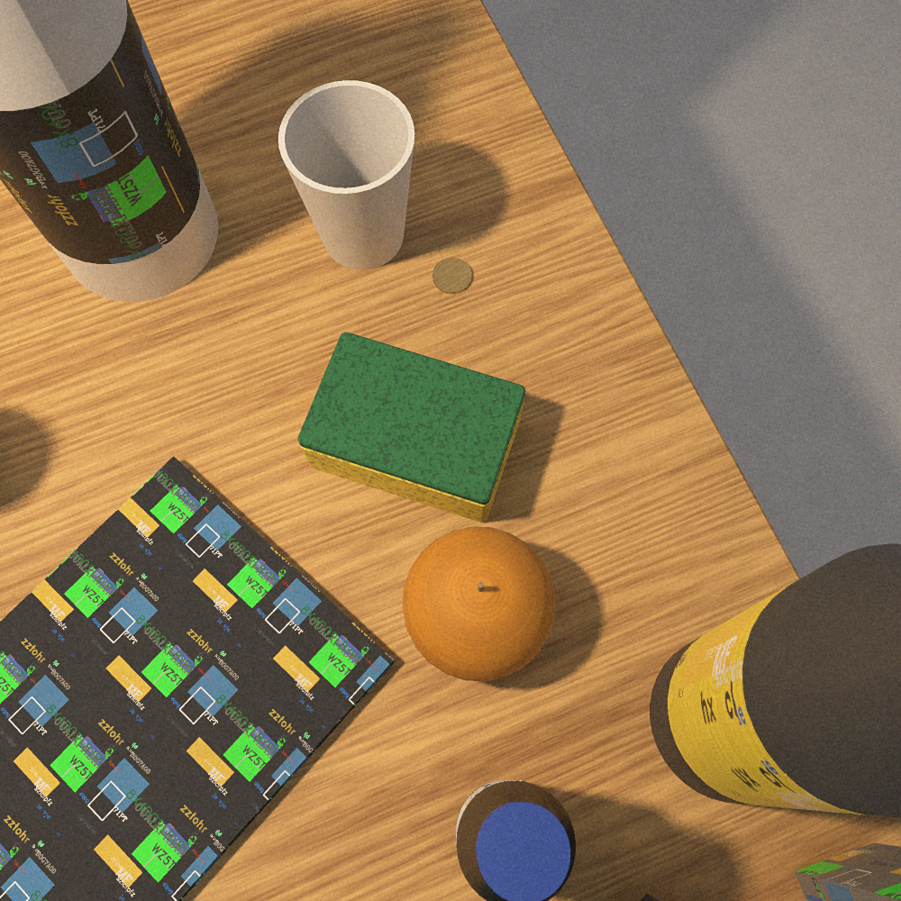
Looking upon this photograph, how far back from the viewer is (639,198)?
1.366 m

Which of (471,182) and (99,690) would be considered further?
(471,182)

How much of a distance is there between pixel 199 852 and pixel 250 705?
0.065m

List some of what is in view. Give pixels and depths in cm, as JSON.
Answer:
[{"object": "sponge", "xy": [413, 425], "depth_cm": 44.4}, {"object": "cup", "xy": [348, 155], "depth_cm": 49.5}]

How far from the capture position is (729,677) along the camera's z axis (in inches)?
12.22

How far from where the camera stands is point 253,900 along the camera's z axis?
16.20 inches

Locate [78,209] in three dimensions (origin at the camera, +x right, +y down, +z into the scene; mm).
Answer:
(-171, -111, 428)

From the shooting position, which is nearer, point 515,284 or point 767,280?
point 515,284

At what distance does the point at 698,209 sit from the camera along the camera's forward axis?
135.9 centimetres

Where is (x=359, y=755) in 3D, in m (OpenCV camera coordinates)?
(-0.042, 0.142, 0.432)

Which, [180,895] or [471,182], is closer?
[180,895]

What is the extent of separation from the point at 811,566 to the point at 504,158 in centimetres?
83.3

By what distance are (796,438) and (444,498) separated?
91.8 centimetres

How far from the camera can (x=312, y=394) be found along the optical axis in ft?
1.615

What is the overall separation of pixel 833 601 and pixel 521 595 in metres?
0.161

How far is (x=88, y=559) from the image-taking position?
1.486 feet

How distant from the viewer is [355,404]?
448 mm

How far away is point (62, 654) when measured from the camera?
0.438 meters
